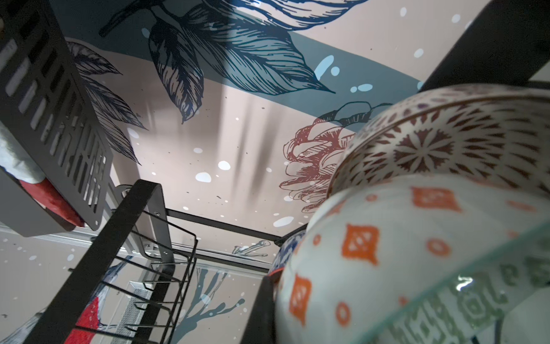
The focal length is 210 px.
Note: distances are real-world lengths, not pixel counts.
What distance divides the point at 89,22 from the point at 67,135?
130 mm

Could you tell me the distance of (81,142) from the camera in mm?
236

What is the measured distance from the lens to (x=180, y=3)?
0.217 metres

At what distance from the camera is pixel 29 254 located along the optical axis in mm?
587

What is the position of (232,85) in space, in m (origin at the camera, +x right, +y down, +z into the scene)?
(-0.055, -0.106, 0.276)

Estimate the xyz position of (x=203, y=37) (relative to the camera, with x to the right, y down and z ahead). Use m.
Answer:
(-0.080, -0.143, 0.237)

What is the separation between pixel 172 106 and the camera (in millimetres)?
312

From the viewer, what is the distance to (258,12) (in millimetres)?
213

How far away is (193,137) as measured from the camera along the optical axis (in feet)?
1.150

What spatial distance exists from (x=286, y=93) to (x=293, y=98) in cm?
1.1

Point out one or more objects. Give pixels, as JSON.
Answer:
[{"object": "orange-diamond bowl", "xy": [388, 257]}]

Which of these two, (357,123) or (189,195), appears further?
(189,195)

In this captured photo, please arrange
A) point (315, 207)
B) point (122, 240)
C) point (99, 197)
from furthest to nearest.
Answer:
1. point (315, 207)
2. point (99, 197)
3. point (122, 240)

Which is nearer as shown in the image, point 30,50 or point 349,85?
point 30,50

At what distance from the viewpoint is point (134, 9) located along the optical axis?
22.7 cm

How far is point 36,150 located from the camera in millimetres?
166

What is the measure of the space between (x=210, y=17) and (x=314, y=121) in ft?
0.550

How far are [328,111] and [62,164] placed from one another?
0.286 metres
